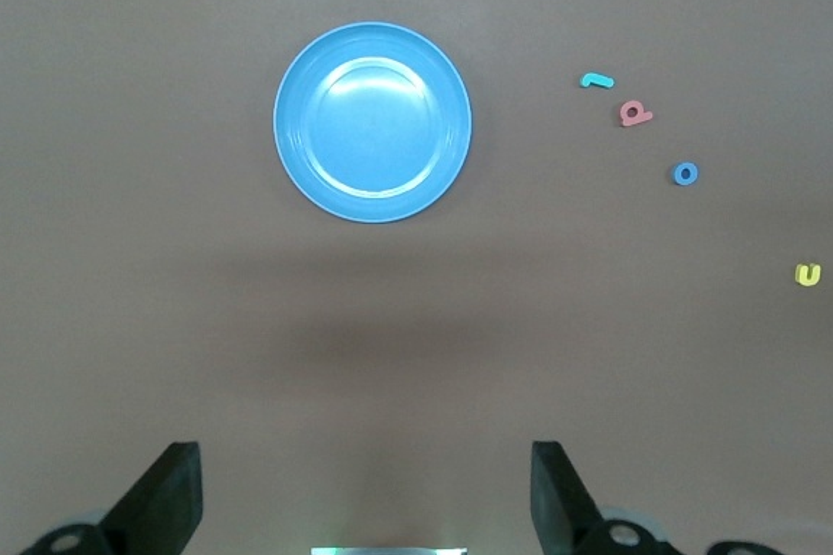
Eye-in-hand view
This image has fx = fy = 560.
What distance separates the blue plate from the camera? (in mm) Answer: approx. 576 mm
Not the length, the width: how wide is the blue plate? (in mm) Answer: approx. 198 mm
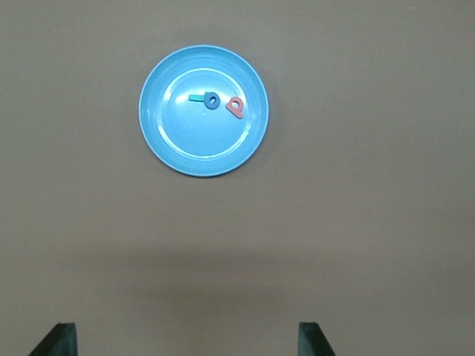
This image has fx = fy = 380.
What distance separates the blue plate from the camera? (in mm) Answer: approx. 596 mm
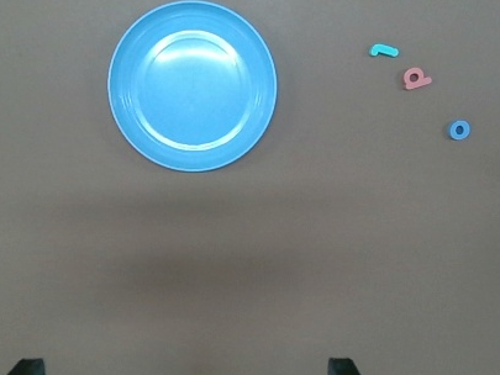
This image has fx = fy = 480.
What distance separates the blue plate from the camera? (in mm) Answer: approx. 578 mm
